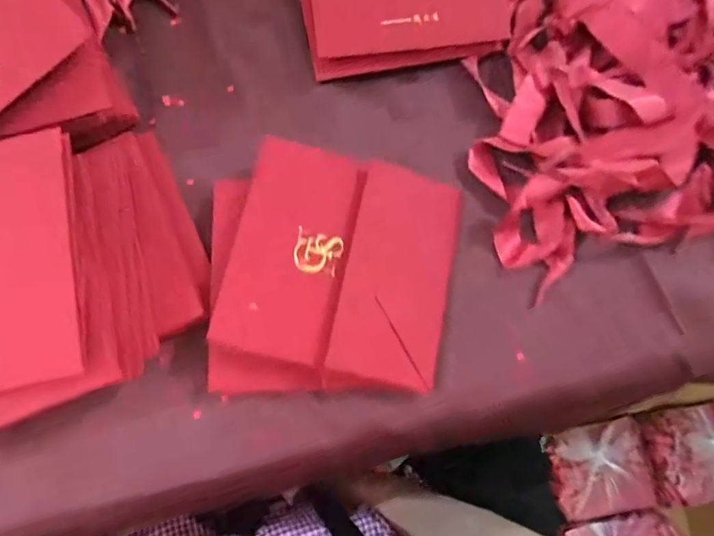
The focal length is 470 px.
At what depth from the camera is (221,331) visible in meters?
0.280

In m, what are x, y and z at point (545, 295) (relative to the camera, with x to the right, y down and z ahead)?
(0.125, 0.019, 0.318)

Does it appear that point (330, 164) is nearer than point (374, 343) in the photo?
No

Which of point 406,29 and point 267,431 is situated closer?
point 267,431

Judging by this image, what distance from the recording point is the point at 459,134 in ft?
1.108

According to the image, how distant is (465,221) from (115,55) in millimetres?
288

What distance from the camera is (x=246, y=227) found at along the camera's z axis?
11.56 inches

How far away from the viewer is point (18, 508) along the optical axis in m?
0.281

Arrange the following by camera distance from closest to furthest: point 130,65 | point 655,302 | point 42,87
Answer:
point 42,87 → point 655,302 → point 130,65

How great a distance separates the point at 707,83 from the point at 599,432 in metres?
0.633

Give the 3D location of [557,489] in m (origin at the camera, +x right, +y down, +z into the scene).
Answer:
(0.328, 0.364, 0.786)

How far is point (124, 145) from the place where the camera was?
1.017 ft

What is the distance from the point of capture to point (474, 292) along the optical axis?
0.317 meters

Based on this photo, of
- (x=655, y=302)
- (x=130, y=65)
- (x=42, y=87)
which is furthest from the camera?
(x=130, y=65)

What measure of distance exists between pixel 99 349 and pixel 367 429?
0.168 meters

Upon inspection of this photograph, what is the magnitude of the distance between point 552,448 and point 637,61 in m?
0.654

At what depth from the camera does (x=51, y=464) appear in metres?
0.286

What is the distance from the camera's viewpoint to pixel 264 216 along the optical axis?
0.297m

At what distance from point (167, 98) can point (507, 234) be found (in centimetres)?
26.4

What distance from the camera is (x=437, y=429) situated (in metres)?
0.302

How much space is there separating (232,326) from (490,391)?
0.547ft

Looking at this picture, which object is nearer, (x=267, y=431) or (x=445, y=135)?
(x=267, y=431)

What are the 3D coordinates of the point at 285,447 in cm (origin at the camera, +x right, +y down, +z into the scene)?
(-4.7, 11.8, 30.7)
